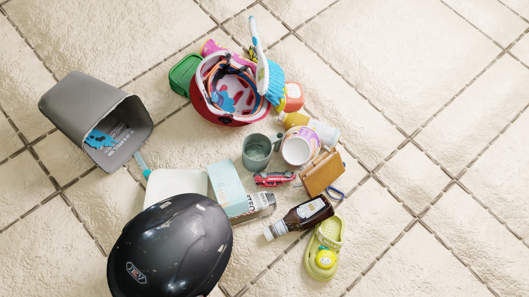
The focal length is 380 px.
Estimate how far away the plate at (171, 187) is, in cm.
102.5
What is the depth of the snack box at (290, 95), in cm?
116.1
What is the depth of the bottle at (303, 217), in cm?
101.6
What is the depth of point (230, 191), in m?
0.988
